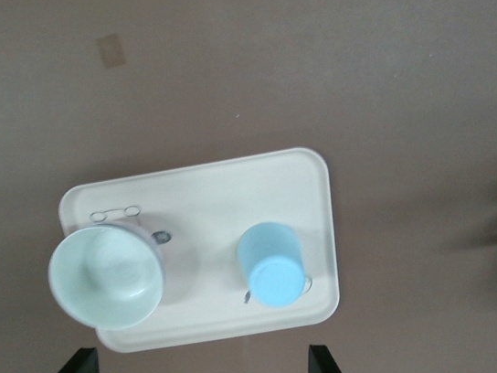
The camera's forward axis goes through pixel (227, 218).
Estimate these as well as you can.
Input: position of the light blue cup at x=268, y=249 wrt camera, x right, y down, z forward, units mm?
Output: (41, 31, 358)
